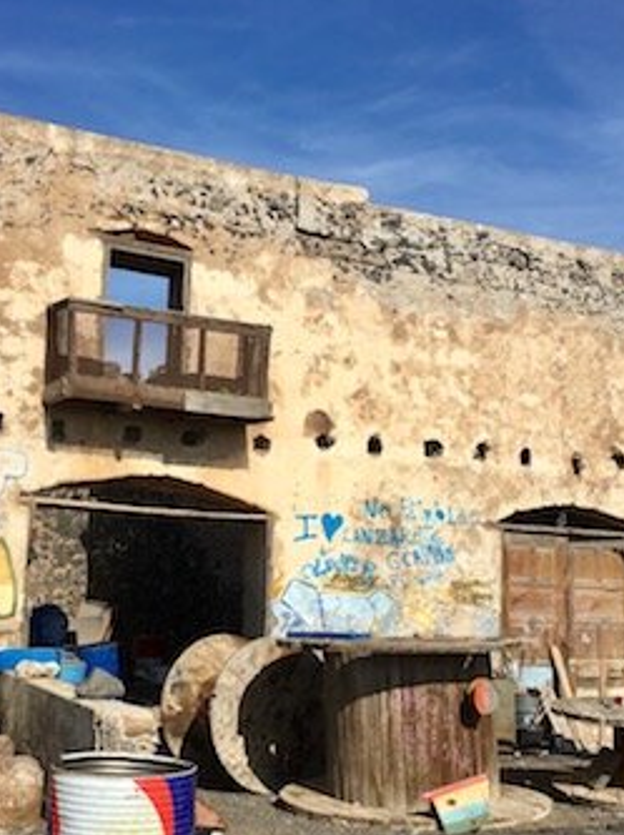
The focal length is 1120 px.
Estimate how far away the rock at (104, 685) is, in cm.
939.1
